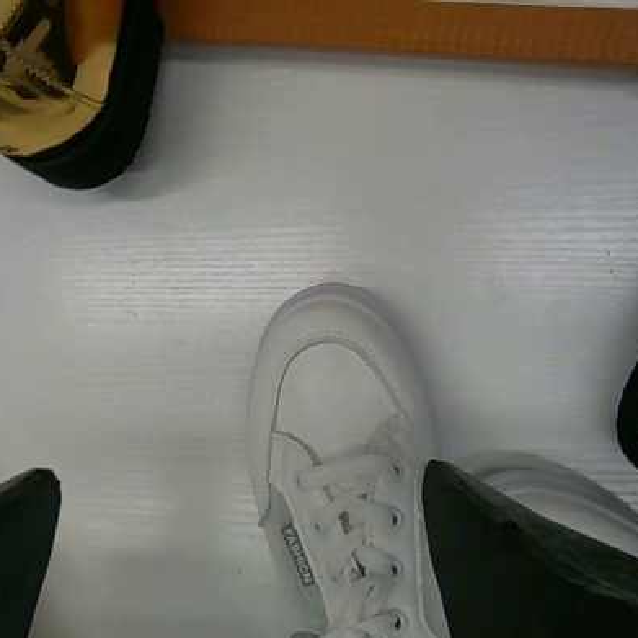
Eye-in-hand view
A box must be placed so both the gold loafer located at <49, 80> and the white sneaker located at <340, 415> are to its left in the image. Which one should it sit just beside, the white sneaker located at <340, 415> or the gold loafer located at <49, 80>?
the white sneaker
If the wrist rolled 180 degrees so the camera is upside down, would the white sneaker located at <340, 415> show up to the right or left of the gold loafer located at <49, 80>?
left
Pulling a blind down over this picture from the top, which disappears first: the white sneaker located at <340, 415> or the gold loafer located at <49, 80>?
the gold loafer
